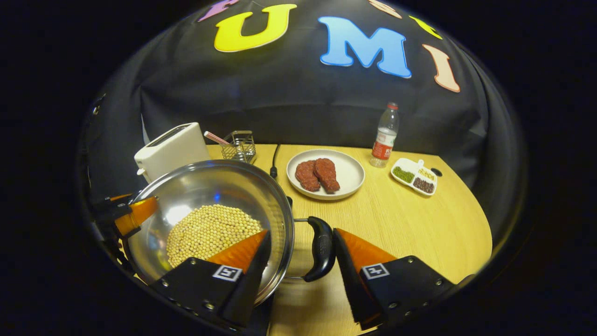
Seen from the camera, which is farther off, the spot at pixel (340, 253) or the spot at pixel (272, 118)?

spot at pixel (272, 118)

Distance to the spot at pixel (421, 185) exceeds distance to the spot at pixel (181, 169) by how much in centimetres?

10.9

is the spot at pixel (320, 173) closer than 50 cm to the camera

yep

